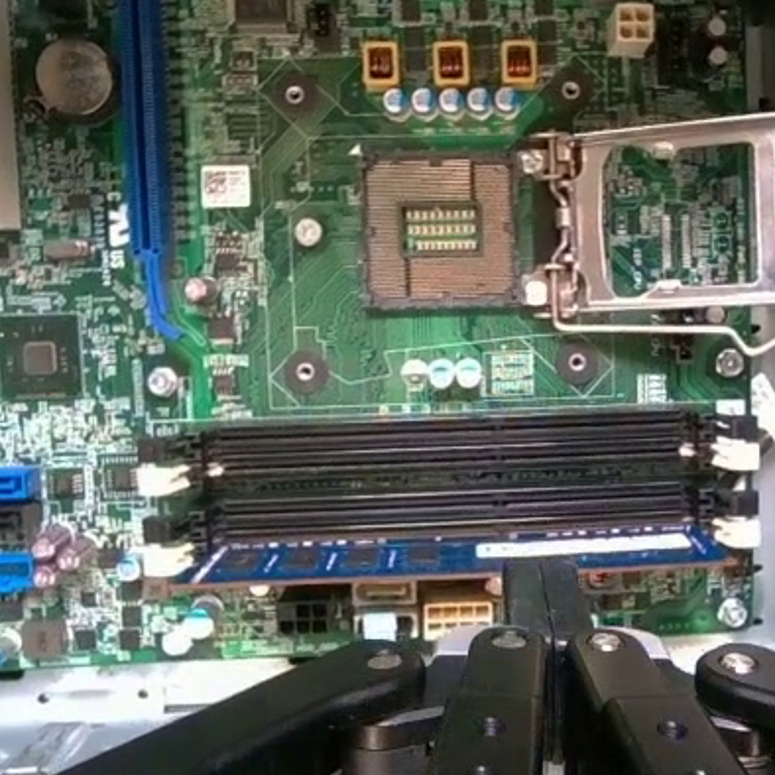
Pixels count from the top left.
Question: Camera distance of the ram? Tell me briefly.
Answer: Close to 195 mm.

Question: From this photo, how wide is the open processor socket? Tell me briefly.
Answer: Around 40 mm across.

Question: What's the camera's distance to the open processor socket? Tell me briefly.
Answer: Around 212 mm.

